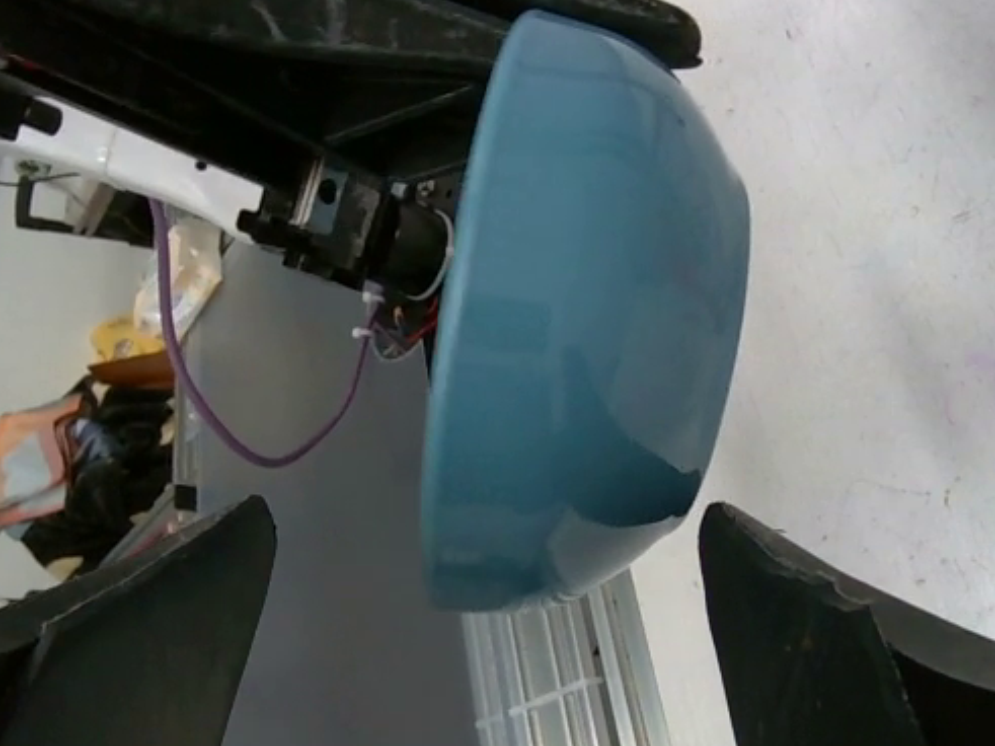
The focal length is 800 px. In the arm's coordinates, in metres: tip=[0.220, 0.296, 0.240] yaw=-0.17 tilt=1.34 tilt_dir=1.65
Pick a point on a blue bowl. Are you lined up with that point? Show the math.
Blue bowl: at (592, 296)
Spot straight below the gripper: (934, 615)
Gap right in the image ≈ 0.046 m (measured parallel to the ground, though from here the point appears left of the landing spot)
Gap up in the image ≈ 0.020 m
Image right, in the arm's axes = (cos(yaw), sin(yaw)) = (cos(-0.17), sin(-0.17)) = (0.986, -0.169)
Image up, in the arm's axes = (-sin(yaw), cos(yaw)) = (0.169, 0.986)
Move = gap right × image right + gap up × image up = 0.046 × (0.986, -0.169) + 0.020 × (0.169, 0.986) = (0.049, 0.012) m
Goal = tip + move = (0.220, 0.296) + (0.049, 0.012) = (0.269, 0.308) m
Distance to move = √(0.049² + 0.012²) = 0.050 m
Lined up (within 0.02 m)? 0.050 ≥ 0.02, so no
